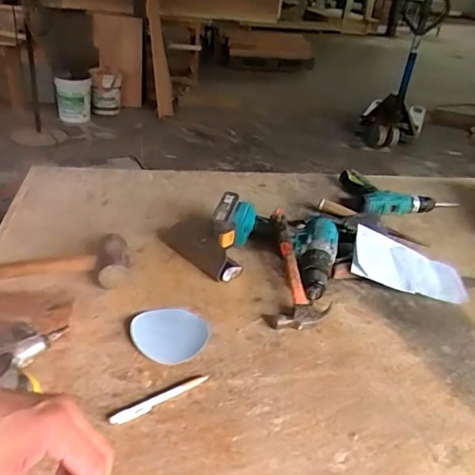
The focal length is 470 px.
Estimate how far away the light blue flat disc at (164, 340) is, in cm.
70.7
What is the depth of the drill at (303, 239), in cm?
87.1
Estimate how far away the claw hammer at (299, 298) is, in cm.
82.7
